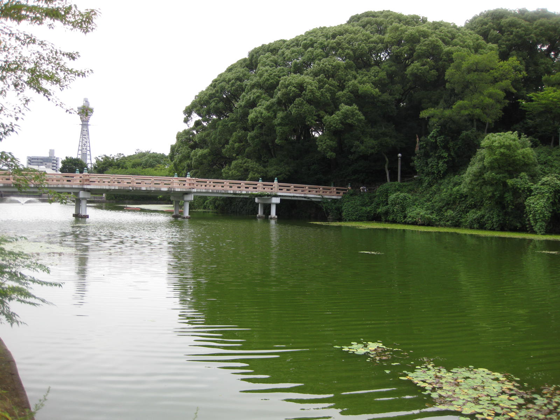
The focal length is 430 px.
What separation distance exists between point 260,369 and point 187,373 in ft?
2.27

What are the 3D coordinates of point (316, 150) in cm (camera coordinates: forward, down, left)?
(3484, -484, -294)

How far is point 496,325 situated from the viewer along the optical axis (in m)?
5.81

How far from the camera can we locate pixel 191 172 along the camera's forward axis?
129 ft

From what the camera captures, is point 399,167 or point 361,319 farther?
point 399,167

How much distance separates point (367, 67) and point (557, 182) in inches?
682

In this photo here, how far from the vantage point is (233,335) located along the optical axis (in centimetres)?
514

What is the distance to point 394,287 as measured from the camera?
8.07 metres

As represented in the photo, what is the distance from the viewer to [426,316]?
243 inches

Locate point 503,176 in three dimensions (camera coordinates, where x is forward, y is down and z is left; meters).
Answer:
(20.75, -1.60, -10.82)

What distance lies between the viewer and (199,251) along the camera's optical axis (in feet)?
41.1

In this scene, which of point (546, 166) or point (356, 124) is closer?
point (546, 166)

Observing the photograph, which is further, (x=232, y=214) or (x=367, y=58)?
(x=232, y=214)

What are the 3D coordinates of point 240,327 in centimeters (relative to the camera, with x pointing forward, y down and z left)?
(547, 149, 50)

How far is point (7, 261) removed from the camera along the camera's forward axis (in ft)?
14.7

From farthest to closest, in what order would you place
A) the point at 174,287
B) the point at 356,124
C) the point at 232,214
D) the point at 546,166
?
1. the point at 232,214
2. the point at 356,124
3. the point at 546,166
4. the point at 174,287

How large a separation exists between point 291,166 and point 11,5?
28.6 metres

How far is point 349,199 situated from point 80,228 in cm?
1921

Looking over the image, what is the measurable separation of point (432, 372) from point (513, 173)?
65.4ft

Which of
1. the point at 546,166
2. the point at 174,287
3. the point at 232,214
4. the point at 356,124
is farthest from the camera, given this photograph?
the point at 232,214

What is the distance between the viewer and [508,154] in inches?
801

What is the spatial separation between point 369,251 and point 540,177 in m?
12.5

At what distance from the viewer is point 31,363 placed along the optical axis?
4.11 m
